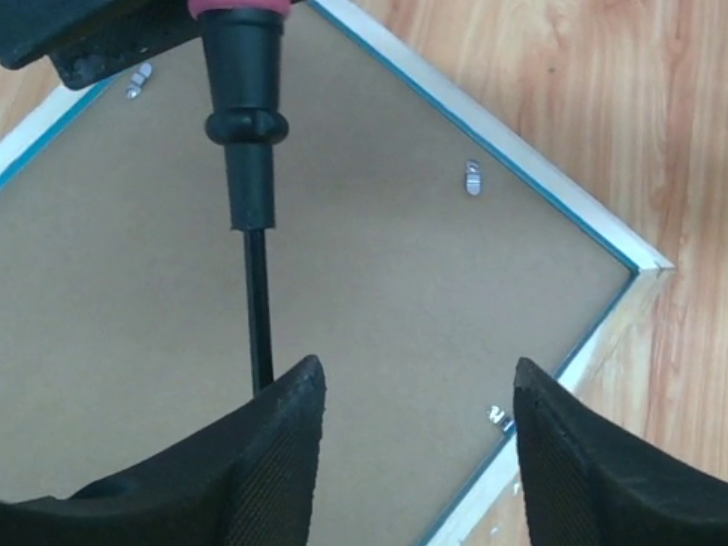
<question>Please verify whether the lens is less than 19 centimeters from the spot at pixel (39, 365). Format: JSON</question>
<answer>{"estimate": false}</answer>
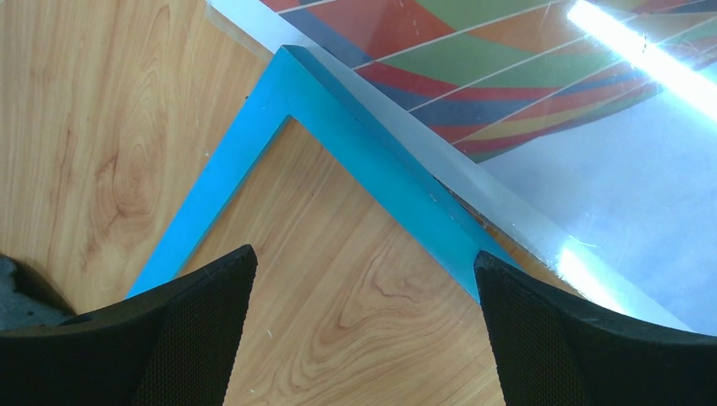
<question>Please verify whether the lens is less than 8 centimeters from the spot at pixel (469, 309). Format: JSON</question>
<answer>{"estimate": false}</answer>
